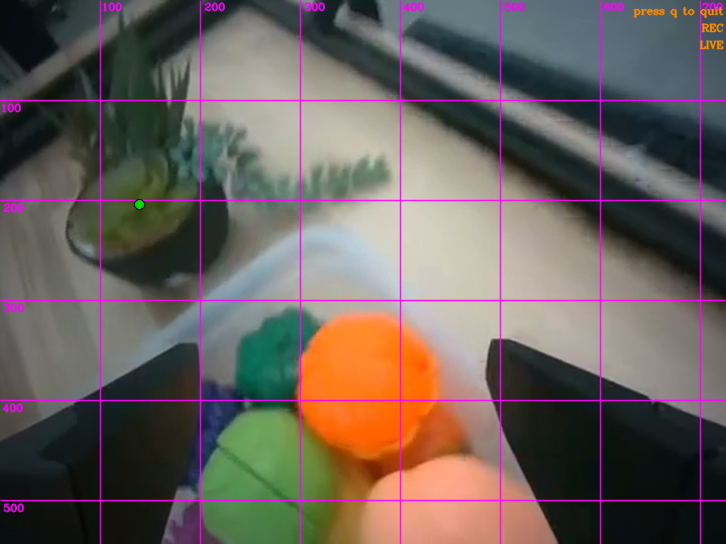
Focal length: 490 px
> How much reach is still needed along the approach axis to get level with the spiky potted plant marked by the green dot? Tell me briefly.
16.7 cm forward.
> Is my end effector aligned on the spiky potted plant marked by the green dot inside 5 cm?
Nope
